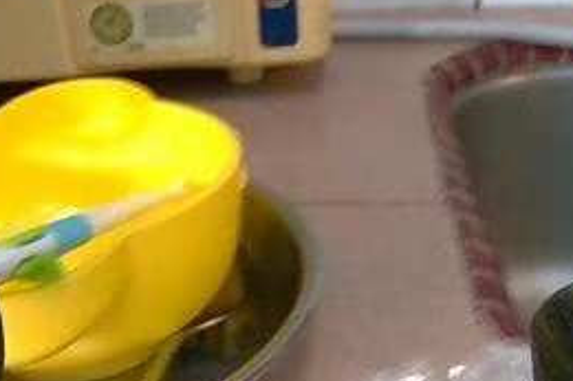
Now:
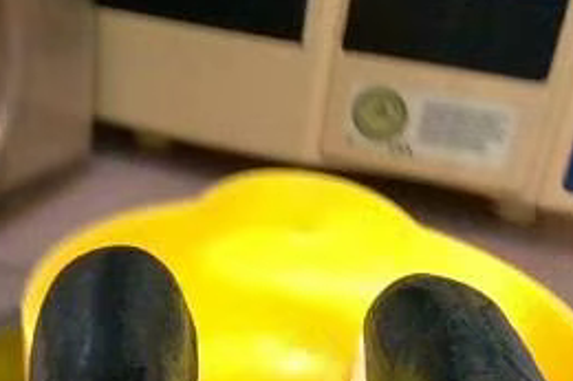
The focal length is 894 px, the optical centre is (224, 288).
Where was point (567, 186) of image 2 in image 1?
[264, 44]
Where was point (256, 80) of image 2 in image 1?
[10, 20]
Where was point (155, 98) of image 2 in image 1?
out of view
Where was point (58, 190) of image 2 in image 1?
out of view
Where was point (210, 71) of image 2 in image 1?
out of view
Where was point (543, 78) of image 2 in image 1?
out of view
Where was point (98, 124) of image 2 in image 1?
out of view
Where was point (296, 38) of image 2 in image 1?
out of view
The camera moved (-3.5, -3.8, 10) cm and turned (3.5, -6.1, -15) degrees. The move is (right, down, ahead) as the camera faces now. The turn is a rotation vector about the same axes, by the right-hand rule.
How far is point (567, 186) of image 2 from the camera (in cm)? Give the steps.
Match in image 1: (264, 44)
Lens distortion: small
Corrected for the turn = (264, 44) rotated by (-3.5, 6.1, 15) degrees = (413, 129)
Parallax in x = 413 - 567 = -154 px
Pixels from centre = 413 - 224 = 189 px
Depth = (focal length * move right - pixels from centre * move ahead) / parallax = (894 * (-3.5) - 189 * 10) / (-154) = (-3129 - 1890) / (-154) = -5019 / (-154) = 32.6 cm
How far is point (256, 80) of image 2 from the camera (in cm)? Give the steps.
Match in image 1: (10, 20)
Lens distortion: small
Corrected for the turn = (10, 20) rotated by (-3.5, 6.1, 15) degrees = (177, 49)
Parallax in x = 177 - 256 = -79 px
Pixels from centre = 177 - 224 = -47 px
Depth = (focal length * move right - pixels from centre * move ahead) / parallax = (894 * (-3.5) - (-47) * 10) / (-79) = (-3129 - (-470)) / (-79) = -2659 / (-79) = 33.7 cm
